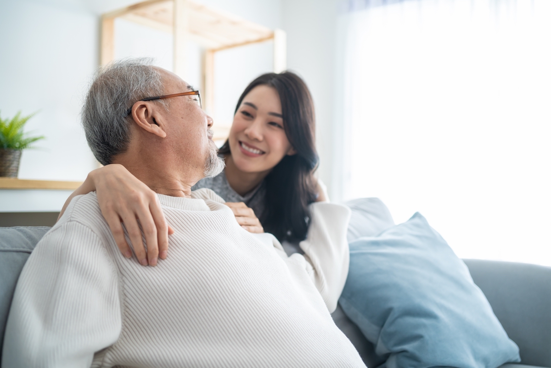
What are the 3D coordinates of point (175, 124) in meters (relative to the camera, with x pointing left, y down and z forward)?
(0.24, -0.14, 0.97)

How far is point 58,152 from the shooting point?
2.48 m

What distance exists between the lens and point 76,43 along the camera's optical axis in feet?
8.31

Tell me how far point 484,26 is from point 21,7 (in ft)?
9.98

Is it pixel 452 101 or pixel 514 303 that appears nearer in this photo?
pixel 514 303

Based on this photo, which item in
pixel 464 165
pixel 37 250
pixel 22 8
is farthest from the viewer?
pixel 464 165

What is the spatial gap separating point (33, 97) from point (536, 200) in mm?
3272

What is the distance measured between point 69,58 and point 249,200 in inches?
63.5

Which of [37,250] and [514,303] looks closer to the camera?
[37,250]

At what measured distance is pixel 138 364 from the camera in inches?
26.8

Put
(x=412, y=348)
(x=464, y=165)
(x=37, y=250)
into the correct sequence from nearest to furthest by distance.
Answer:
(x=37, y=250), (x=412, y=348), (x=464, y=165)

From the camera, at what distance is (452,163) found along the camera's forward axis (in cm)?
314

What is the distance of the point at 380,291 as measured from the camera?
122 centimetres

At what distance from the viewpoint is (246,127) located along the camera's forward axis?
1691 millimetres

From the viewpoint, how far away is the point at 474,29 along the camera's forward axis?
9.96 ft

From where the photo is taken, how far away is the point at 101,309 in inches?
25.5

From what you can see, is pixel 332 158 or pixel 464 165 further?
pixel 332 158

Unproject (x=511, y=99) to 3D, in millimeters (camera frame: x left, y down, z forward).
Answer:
(-1671, -597, 2908)

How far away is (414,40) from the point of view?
3.27 metres

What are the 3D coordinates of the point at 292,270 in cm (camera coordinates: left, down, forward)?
(-4, 22, 107)

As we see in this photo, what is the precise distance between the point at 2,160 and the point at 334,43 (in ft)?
9.43

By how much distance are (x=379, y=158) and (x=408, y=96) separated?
55 cm

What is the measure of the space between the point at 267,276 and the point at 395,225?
3.00ft
